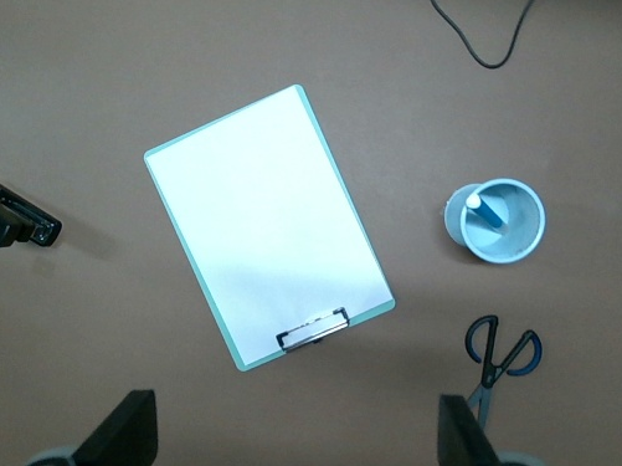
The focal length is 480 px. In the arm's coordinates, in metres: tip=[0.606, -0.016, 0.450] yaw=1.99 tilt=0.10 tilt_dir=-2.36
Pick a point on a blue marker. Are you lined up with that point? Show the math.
Blue marker: pixel (487, 210)
Going straight down, the gripper lands at: (334, 270)
Offset right in the picture ≈ 0.169 m
Offset up in the picture ≈ 0.072 m
Picture right, in the arm's axes = (cos(yaw), sin(yaw)) = (cos(1.99), sin(1.99)) = (-0.407, 0.913)
Picture up, in the arm's axes = (-sin(yaw), cos(yaw)) = (-0.913, -0.407)
Move = offset right * picture right + offset up * picture up = 0.169 * (-0.407, 0.913) + 0.072 * (-0.913, -0.407) = (-0.135, 0.125) m
Target = tip + move = (0.606, -0.016) + (-0.135, 0.125) = (0.471, 0.109) m
Distance to move = sqrt((-0.135)^2 + 0.125^2) = 0.184 m
Lined up (within 0.02 m)? 0.184 >= 0.02, so no
